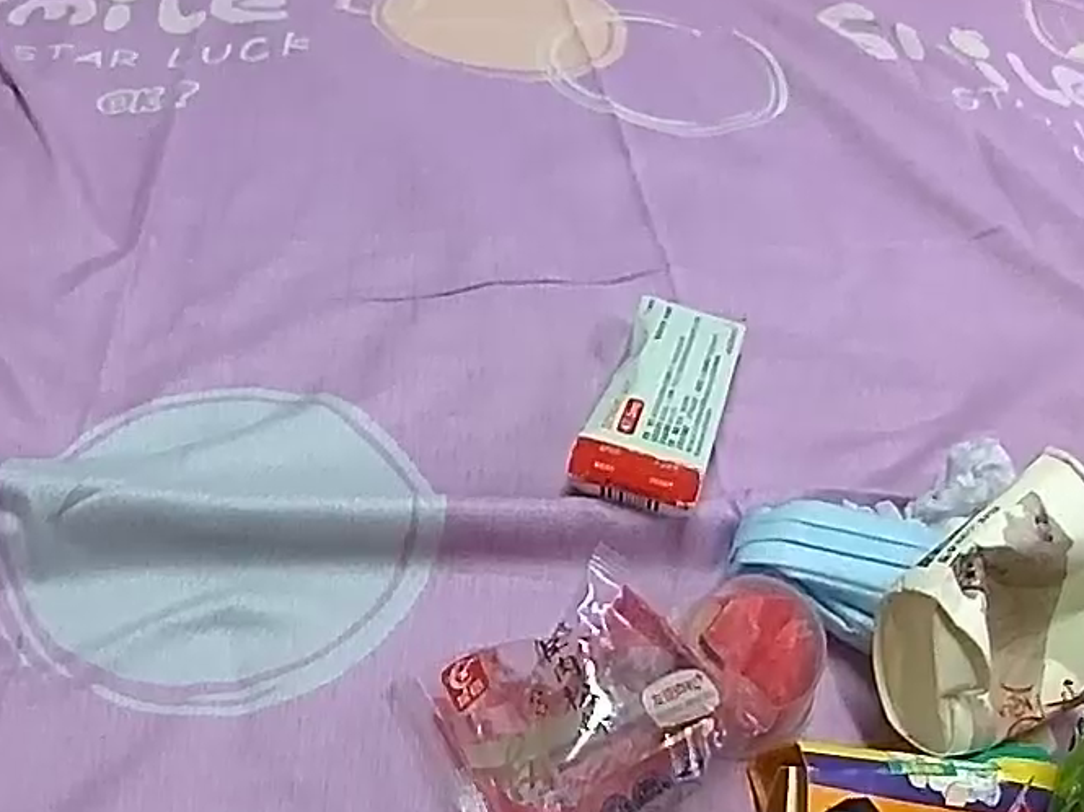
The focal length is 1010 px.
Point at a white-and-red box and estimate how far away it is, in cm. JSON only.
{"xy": [665, 403], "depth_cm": 33.4}
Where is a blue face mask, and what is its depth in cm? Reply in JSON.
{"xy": [820, 550], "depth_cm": 29.7}
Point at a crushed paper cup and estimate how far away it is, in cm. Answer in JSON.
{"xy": [991, 615], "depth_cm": 25.9}
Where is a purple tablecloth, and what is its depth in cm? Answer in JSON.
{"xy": [233, 273], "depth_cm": 42.1}
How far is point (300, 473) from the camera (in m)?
0.35
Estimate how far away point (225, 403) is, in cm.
37.6
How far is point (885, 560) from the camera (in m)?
0.29
